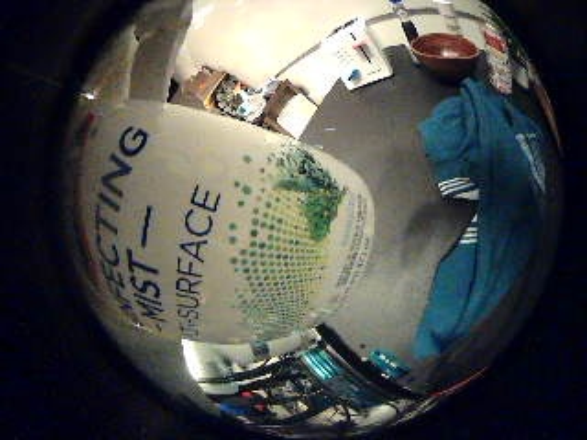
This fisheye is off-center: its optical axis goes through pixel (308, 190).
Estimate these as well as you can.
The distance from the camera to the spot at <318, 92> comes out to 106 cm.
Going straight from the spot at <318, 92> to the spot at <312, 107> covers 26 cm.
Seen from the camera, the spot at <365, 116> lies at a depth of 33 cm.
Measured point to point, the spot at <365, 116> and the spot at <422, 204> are 26 cm apart.
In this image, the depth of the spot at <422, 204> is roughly 18 cm.
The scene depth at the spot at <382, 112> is 29 cm.
